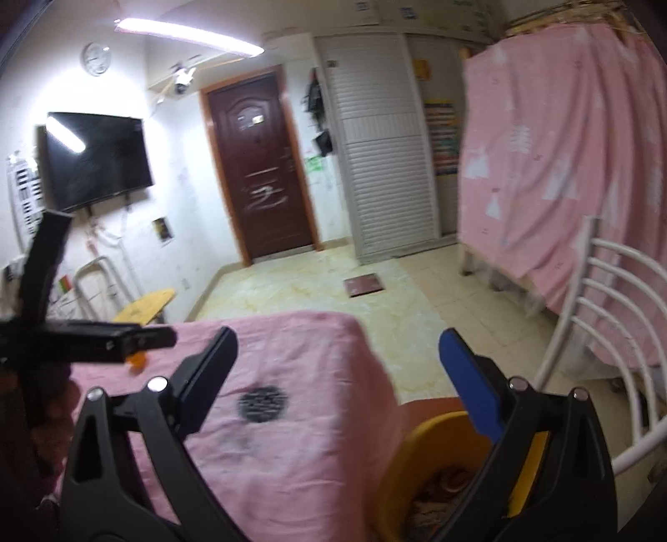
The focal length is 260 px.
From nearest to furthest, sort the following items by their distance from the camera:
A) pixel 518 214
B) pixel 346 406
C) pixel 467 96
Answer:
pixel 346 406 → pixel 518 214 → pixel 467 96

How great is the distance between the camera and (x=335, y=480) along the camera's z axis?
143mm

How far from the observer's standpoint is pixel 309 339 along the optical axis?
0.971ft

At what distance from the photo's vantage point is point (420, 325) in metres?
1.354

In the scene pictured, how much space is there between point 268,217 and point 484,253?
81.71 inches

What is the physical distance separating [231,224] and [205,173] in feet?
2.054

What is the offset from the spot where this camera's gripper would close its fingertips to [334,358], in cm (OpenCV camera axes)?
(-0.5, 6.6, 13.6)

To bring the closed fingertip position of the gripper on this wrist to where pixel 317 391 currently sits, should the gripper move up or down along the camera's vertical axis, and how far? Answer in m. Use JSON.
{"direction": "down", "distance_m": 0.086}

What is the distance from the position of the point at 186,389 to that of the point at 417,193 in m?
2.173

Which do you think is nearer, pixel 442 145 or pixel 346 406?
pixel 346 406

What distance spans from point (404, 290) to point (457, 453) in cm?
147.3

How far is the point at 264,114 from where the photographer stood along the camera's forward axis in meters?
2.222

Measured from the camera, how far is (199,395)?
69 mm

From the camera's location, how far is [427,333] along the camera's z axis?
4.224 ft

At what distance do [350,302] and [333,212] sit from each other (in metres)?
1.205

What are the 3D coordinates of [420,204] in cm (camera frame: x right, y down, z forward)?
(69.4, -49.2, 206.0)

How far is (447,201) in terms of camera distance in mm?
2115

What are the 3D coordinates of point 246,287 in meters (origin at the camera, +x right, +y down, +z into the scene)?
(-0.850, 0.222, 2.274)

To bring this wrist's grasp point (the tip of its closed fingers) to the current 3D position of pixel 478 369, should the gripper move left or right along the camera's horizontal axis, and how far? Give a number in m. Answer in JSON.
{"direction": "right", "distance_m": 0.050}

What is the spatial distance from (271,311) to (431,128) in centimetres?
196.8

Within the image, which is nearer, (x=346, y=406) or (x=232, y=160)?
(x=346, y=406)

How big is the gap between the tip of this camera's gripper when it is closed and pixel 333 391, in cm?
12.9

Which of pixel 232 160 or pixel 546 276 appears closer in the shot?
pixel 546 276

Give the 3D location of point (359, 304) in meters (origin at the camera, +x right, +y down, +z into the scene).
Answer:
(0.142, 0.272, 1.674)

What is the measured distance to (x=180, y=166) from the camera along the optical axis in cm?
202.9

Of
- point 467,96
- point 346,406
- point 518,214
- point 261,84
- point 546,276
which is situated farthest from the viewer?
point 261,84

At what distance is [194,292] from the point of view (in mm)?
1986
